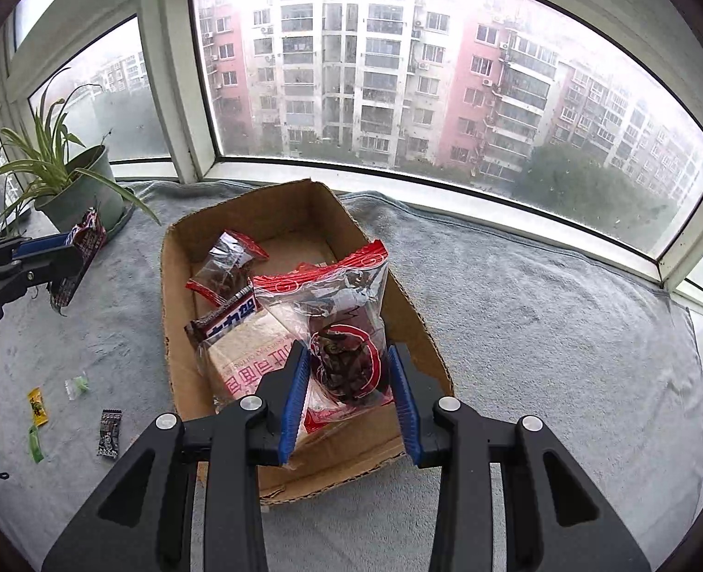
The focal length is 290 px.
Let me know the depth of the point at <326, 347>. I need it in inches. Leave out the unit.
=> 3.9
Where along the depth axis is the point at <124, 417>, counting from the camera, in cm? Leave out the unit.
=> 18.2
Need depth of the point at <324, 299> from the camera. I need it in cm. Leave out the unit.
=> 10.3
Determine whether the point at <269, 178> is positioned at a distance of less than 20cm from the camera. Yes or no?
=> No
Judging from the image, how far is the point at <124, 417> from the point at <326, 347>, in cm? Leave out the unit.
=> 24.3
